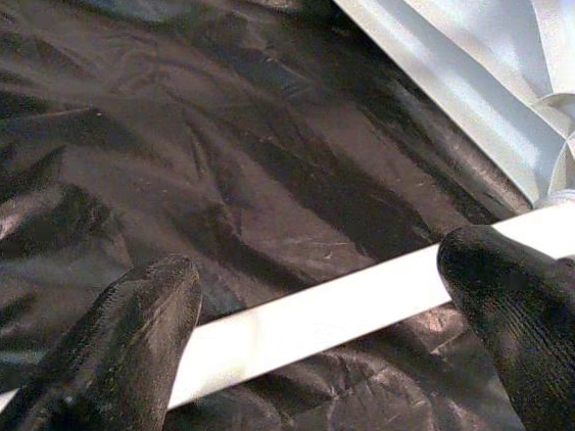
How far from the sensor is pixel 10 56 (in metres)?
0.289

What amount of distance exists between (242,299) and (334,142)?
0.490 ft

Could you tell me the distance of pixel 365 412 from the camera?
21.3 cm

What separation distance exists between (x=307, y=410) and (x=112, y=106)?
0.227 m

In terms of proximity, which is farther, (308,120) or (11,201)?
(308,120)

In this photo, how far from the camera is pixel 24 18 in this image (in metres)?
0.315

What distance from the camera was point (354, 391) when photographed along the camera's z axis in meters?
0.217

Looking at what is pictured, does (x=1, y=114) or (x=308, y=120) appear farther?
(x=308, y=120)

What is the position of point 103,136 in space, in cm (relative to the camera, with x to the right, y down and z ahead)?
(-11.7, -5.1, 26.3)

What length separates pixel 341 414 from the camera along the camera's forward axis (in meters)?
0.210

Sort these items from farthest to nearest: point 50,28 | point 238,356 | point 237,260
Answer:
point 50,28, point 237,260, point 238,356

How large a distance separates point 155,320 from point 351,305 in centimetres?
13.9

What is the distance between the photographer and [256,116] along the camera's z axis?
31.0 centimetres

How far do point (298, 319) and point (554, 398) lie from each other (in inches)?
5.23

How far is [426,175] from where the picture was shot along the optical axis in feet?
1.044

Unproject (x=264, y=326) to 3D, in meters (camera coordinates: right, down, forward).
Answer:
(-0.011, 0.050, 0.189)

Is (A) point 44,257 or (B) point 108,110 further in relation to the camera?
(B) point 108,110

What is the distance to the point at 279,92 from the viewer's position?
0.334 meters

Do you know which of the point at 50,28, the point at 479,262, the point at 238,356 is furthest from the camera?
the point at 50,28

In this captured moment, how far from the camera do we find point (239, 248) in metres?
0.242

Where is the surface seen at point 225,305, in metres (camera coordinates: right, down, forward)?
(-0.033, 0.048, 0.221)

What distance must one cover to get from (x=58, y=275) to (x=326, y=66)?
11.04 inches

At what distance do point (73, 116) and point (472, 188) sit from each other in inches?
11.39
